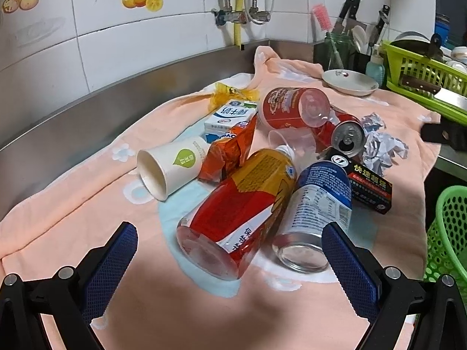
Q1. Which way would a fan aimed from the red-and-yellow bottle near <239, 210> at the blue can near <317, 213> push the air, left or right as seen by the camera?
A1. right

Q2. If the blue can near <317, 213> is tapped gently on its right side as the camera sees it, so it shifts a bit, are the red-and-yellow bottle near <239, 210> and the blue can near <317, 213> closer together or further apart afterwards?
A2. closer together

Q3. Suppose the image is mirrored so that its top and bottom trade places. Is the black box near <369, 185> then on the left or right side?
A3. right

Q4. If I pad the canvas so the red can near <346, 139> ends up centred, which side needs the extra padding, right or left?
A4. right

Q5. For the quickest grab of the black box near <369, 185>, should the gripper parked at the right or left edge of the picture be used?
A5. right

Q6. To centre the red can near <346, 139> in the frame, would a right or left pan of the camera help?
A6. right

